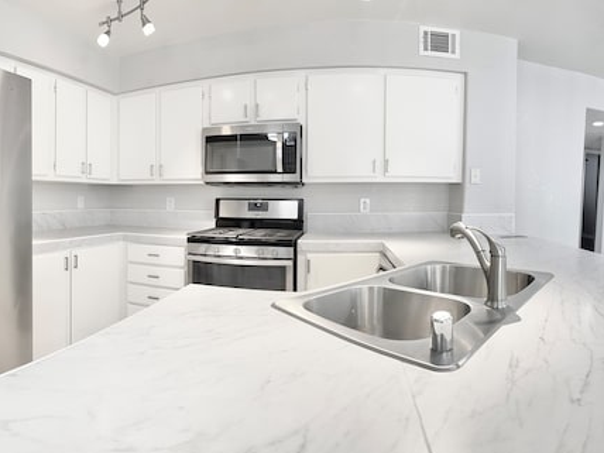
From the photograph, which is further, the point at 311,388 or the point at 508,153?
the point at 508,153

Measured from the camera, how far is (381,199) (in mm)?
3264

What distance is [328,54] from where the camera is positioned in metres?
2.86

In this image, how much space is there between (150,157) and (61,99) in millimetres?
804

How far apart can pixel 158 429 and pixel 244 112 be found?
109 inches

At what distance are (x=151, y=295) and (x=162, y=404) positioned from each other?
2.57m

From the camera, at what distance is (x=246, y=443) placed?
0.43 m

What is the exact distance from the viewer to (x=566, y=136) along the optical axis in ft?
12.8

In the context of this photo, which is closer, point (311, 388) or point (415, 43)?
point (311, 388)

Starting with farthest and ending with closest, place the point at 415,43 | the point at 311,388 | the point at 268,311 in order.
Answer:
the point at 415,43
the point at 268,311
the point at 311,388

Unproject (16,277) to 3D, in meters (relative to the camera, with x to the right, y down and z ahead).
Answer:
(-1.44, 0.26, 1.72)

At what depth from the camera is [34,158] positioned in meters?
2.47

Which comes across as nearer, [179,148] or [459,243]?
[459,243]

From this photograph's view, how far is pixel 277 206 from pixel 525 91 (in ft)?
8.05

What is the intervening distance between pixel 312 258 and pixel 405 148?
1105 mm

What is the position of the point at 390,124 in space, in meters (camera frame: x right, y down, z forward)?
(0.62, -0.75, 2.92)

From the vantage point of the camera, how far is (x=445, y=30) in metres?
2.94

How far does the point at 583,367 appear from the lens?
730mm

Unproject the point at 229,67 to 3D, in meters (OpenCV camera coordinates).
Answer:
(-0.59, -1.26, 2.95)

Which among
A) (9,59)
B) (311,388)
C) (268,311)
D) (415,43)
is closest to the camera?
(311,388)

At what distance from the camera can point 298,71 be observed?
2888mm

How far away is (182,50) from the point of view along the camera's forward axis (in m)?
3.04

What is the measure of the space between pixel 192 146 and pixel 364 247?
160 centimetres
